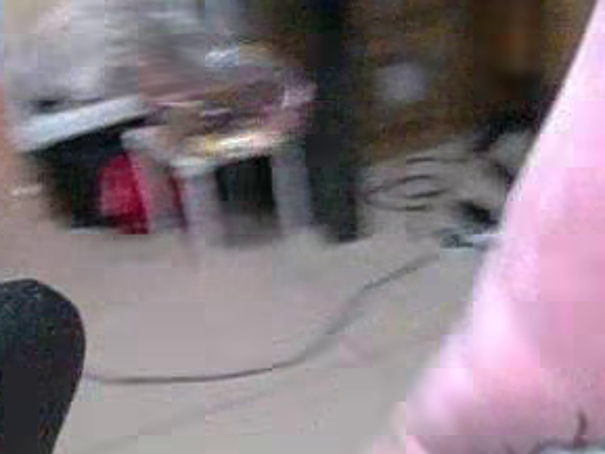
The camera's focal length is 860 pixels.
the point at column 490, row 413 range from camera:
35.7 centimeters
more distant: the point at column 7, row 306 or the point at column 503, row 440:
The point at column 503, row 440
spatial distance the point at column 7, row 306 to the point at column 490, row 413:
29.6 centimeters
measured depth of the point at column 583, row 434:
32.7 centimeters
